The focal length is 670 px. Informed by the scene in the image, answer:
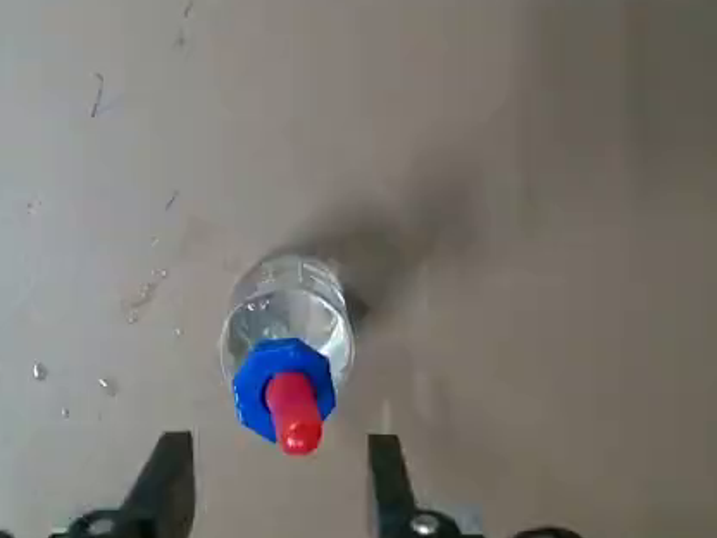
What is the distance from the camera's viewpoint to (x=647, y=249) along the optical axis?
34.5 cm

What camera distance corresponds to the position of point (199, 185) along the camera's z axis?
0.312 metres

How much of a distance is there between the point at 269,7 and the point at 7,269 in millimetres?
177

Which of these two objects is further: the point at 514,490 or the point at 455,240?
the point at 514,490

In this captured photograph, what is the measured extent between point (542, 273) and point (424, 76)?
11.5 centimetres

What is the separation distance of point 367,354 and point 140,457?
129 millimetres

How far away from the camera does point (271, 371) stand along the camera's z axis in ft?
0.753

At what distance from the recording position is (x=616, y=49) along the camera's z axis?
1.043ft

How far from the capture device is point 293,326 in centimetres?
25.5

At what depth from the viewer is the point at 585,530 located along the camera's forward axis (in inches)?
15.05

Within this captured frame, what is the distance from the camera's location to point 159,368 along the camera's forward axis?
13.10 inches

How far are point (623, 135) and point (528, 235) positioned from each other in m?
0.066

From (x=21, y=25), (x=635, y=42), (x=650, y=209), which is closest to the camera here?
(x=21, y=25)

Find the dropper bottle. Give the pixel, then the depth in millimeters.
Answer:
(286, 352), 229 millimeters

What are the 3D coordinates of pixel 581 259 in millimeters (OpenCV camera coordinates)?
(112, -5, 342)

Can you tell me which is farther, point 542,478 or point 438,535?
point 542,478

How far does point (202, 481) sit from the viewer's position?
0.351 meters

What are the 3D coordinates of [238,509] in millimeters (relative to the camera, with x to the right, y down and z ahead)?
(-64, 127, 357)
